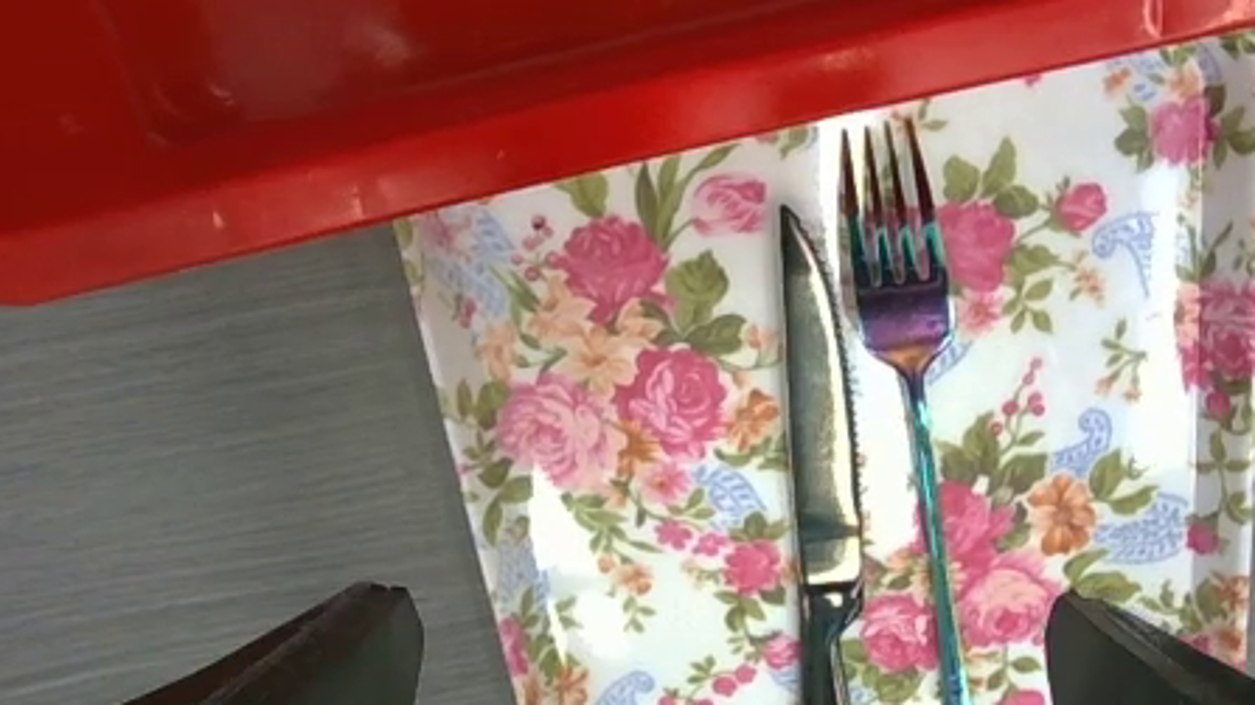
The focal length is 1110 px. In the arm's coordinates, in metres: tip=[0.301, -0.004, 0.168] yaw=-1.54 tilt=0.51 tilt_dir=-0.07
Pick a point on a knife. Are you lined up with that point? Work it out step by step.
Knife: pixel (818, 386)
Where the gripper would land: (703, 330)
Offset right in the image ≈ 0.031 m
Offset up in the image ≈ -0.015 m
Image right, in the arm's axes = (cos(yaw), sin(yaw)) = (cos(-1.54), sin(-1.54)) = (0.031, -1.000)
Image up, in the arm's axes = (-sin(yaw), cos(yaw)) = (1.000, 0.031)
Move = offset right × image right + offset up × image up = 0.031 × (0.031, -1.000) + (-0.015) × (1.000, 0.031) = (-0.014, -0.031) m
Goal = tip + move = (0.301, -0.004) + (-0.014, -0.031) = (0.287, -0.035) m
Length of the move = √((-0.014)² + (-0.031)²) = 0.034 m
Lined up (within 0.02 m)? 0.034 ≥ 0.02, so no
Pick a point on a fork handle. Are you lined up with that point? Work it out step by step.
Fork handle: pixel (955, 695)
Where the gripper would land: (703, 330)
Offset right in the image ≈ 0.075 m
Offset up in the image ≈ -0.115 m
Image right, in the arm's axes = (cos(yaw), sin(yaw)) = (cos(-1.54), sin(-1.54)) = (0.031, -1.000)
Image up, in the arm's axes = (-sin(yaw), cos(yaw)) = (1.000, 0.031)
Move = offset right × image right + offset up × image up = 0.075 × (0.031, -1.000) + (-0.115) × (1.000, 0.031) = (-0.113, -0.079) m
Goal = tip + move = (0.301, -0.004) + (-0.113, -0.079) = (0.188, -0.083) m
Length of the move = √((-0.113)² + (-0.079)²) = 0.138 m
Lined up (within 0.02 m)? 0.138 ≥ 0.02, so no
